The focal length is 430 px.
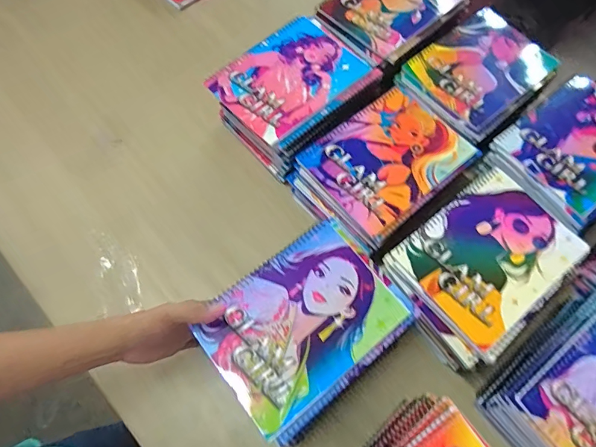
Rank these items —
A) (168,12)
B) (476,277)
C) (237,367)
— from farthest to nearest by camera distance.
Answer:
(168,12)
(476,277)
(237,367)

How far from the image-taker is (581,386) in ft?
1.51

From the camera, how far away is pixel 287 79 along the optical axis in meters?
0.62

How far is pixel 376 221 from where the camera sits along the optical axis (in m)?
0.54

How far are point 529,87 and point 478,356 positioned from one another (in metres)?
0.40

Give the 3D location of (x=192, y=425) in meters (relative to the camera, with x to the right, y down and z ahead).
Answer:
(-0.126, 0.241, 0.535)

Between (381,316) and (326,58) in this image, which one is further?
(326,58)

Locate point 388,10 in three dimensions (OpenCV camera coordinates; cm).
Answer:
(15.0, -35.0, 69.7)

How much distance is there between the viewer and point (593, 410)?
1.491 feet

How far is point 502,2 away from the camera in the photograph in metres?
2.11

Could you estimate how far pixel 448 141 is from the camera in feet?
1.93

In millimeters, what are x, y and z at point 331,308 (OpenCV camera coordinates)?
(37, 94, 487)

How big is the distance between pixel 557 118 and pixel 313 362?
492 mm

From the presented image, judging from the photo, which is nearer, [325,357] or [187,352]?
[325,357]

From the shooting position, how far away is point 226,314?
481 millimetres

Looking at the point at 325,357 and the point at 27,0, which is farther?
the point at 27,0

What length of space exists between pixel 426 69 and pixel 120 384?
0.60m

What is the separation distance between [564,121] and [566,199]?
0.13 meters

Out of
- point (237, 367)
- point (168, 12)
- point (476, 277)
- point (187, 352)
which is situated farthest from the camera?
point (168, 12)

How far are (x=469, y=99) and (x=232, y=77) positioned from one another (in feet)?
1.14

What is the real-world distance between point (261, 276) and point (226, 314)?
5.7cm

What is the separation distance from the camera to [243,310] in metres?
0.48

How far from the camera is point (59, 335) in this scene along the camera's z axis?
43.2cm
